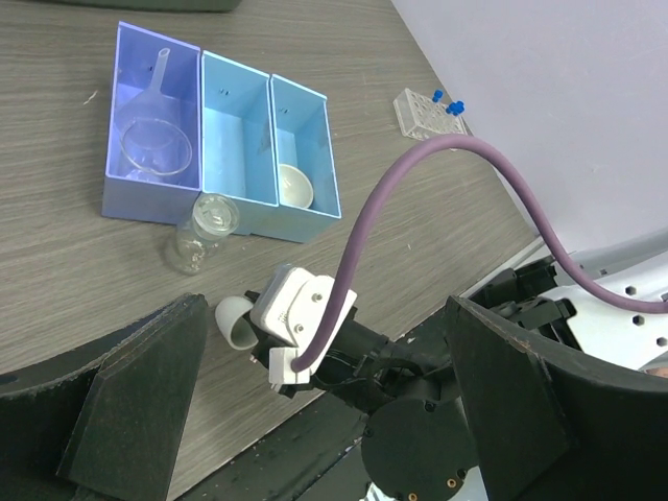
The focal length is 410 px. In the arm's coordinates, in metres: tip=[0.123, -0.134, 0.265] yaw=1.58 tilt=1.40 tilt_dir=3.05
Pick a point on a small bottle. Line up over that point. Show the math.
Small bottle: pixel (198, 237)
Going straight down, the gripper lands at: (165, 398)
Gap right in the picture: about -0.011 m (measured parallel to the ground, though from here the point appears right of the landing spot)
Gap up in the picture: about 0.117 m
Picture right, in the arm's axes = (cos(yaw), sin(yaw)) = (cos(1.58), sin(1.58)) = (-0.009, 1.000)
Picture up, in the arm's axes = (-sin(yaw), cos(yaw)) = (-1.000, -0.009)
Move = gap right * picture right + gap up * picture up = -0.011 * (-0.009, 1.000) + 0.117 * (-1.000, -0.009) = (-0.117, -0.012) m
Target = tip + move = (0.123, -0.134) + (-0.117, -0.012) = (0.006, -0.146) m
Distance to move = sqrt((-0.117)^2 + (-0.012)^2) = 0.118 m
Lined up before moving (within 0.02 m)? 0.118 >= 0.02, so no
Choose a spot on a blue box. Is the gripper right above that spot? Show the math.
Blue box: pixel (163, 200)
Going straight down, the gripper lands at: (165, 398)
Gap right in the picture: about -0.042 m
Gap up in the picture: about 0.153 m
Picture right, in the arm's axes = (cos(yaw), sin(yaw)) = (cos(1.58), sin(1.58)) = (-0.009, 1.000)
Picture up, in the arm's axes = (-sin(yaw), cos(yaw)) = (-1.000, -0.009)
Move = gap right * picture right + gap up * picture up = -0.042 * (-0.009, 1.000) + 0.153 * (-1.000, -0.009) = (-0.153, -0.043) m
Target = tip + move = (0.123, -0.134) + (-0.153, -0.043) = (-0.030, -0.177) m
Distance to move = sqrt((-0.153)^2 + (-0.043)^2) = 0.159 m
Lined up (within 0.02 m)? 0.159 >= 0.02, so no
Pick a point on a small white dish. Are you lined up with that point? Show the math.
Small white dish: pixel (295, 185)
Going straight down, the gripper lands at: (165, 398)
Gap right in the picture: about 0.094 m
Gap up in the picture: about 0.239 m
Picture right, in the arm's axes = (cos(yaw), sin(yaw)) = (cos(1.58), sin(1.58)) = (-0.009, 1.000)
Picture up, in the arm's axes = (-sin(yaw), cos(yaw)) = (-1.000, -0.009)
Move = gap right * picture right + gap up * picture up = 0.094 * (-0.009, 1.000) + 0.239 * (-1.000, -0.009) = (-0.240, 0.092) m
Target = tip + move = (0.123, -0.134) + (-0.240, 0.092) = (-0.117, -0.042) m
Distance to move = sqrt((-0.240)^2 + 0.092^2) = 0.257 m
Lined up (within 0.02 m)? 0.257 >= 0.02, so no
